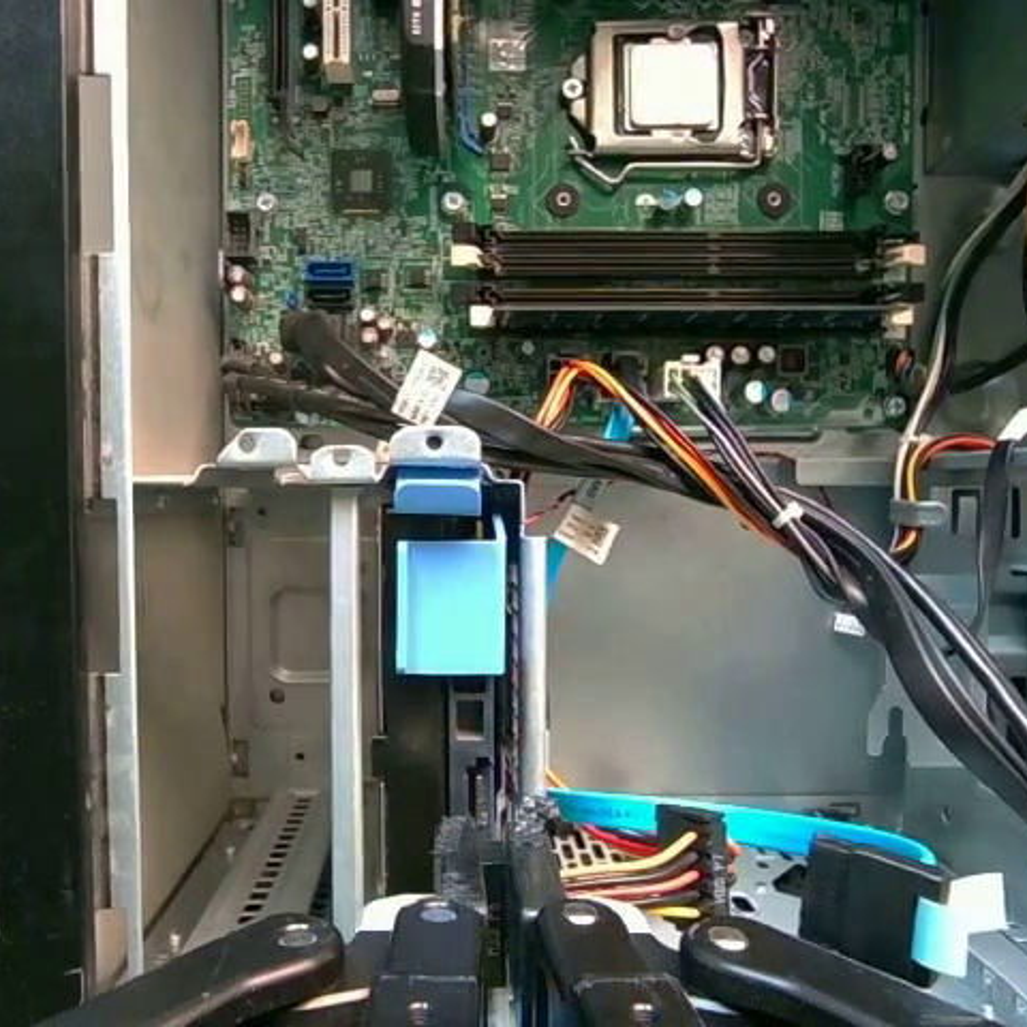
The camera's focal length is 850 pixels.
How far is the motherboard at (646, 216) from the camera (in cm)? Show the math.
True span ≈ 24.2 cm
Endpoints: (227, 216), (912, 216)
Span in pixels = 912 − 227 = 685 px
Depth = focal length × true span / span in pixels = 850 × 24.2 / 685 = 30.0 cm
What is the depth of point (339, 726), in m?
0.168
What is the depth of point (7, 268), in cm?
14.6
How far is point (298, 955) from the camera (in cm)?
10.0
